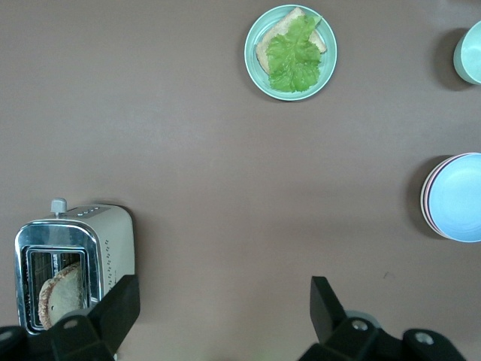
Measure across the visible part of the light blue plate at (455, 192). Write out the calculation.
Real size ≈ 18.2 cm
Edges: (454, 160), (454, 239)
Apparent size = 239 − 160 = 79 px
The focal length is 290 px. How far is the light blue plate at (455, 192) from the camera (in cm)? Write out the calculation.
Depth = focal length × real size ÷ apparent size = 290 × 18.2 ÷ 79 = 66.8 cm
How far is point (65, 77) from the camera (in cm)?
65.0
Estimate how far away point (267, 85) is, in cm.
64.1
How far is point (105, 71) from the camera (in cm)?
65.0
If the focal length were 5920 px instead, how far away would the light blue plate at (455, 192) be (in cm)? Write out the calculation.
Depth = focal length × real size ÷ apparent size = 5920 × 18.2 ÷ 79 = 1363.8 cm
